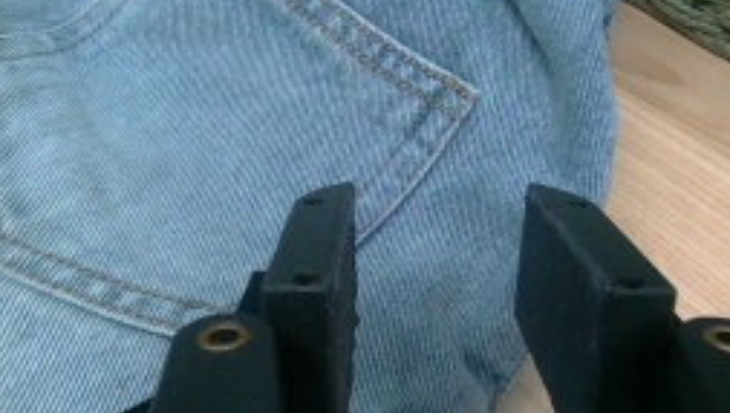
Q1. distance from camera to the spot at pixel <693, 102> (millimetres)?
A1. 206

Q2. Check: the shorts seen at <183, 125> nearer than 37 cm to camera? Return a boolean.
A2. true

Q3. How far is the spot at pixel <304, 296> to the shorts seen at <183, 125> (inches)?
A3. 3.8

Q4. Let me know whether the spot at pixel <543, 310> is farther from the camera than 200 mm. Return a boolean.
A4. false

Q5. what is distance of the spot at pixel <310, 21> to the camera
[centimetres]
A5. 16.3

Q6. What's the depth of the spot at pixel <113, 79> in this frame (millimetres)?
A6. 164

